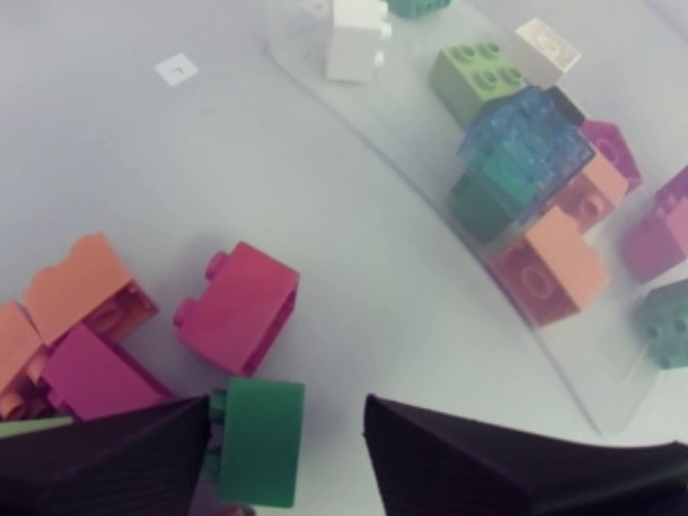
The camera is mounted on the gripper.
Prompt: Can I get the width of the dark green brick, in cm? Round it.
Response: about 2 cm

